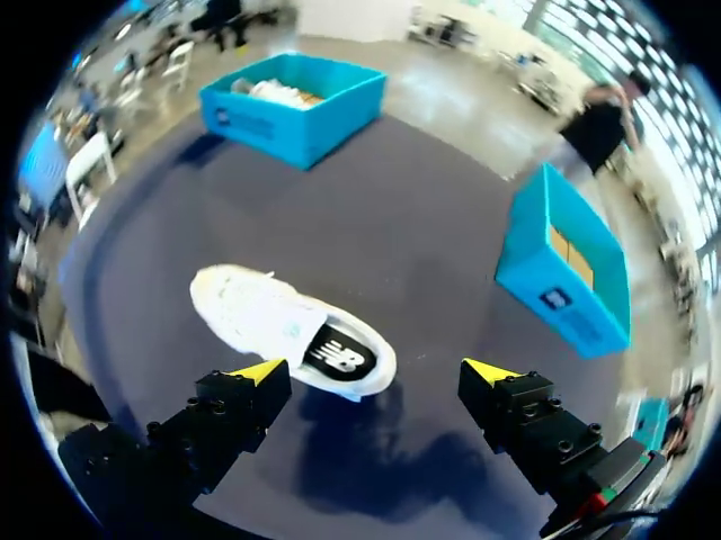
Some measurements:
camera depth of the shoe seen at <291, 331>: 21 cm
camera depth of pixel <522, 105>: 342 cm
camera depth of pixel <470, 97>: 273 cm
